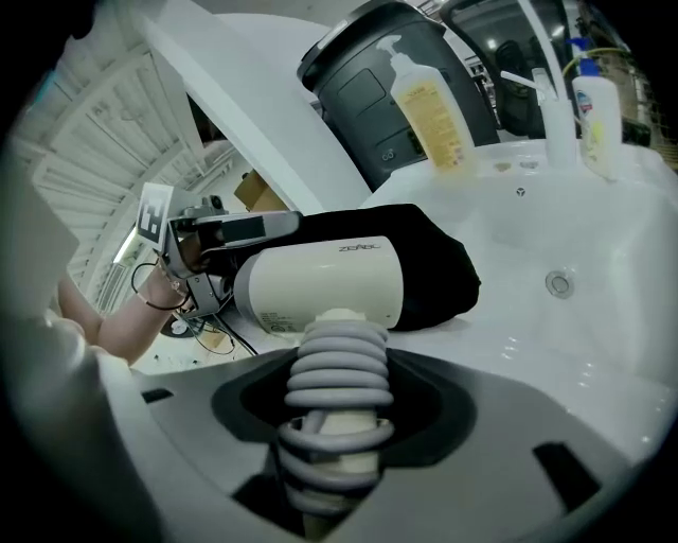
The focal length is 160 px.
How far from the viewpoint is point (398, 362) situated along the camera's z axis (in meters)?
0.070

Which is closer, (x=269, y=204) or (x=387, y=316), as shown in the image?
(x=387, y=316)

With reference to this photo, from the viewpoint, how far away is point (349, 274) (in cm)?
9.3

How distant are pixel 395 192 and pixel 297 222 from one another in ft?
1.141

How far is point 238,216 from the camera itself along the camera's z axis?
12.8cm

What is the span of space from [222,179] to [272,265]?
163.35 inches

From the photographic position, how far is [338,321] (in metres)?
0.083

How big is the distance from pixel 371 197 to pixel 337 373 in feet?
1.497

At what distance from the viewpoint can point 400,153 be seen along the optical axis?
500mm

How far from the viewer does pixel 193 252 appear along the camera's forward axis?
0.429ft

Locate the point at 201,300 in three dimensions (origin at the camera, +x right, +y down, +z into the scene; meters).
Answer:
(-0.154, 0.032, 0.142)

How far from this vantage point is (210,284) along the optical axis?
0.142 m

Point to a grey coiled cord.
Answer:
(337, 371)

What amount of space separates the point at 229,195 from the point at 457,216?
4007mm

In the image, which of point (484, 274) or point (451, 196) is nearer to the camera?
point (484, 274)

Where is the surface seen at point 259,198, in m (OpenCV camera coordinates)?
(-0.795, -0.704, 1.367)

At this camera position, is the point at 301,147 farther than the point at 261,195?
No

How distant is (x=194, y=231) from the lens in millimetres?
124
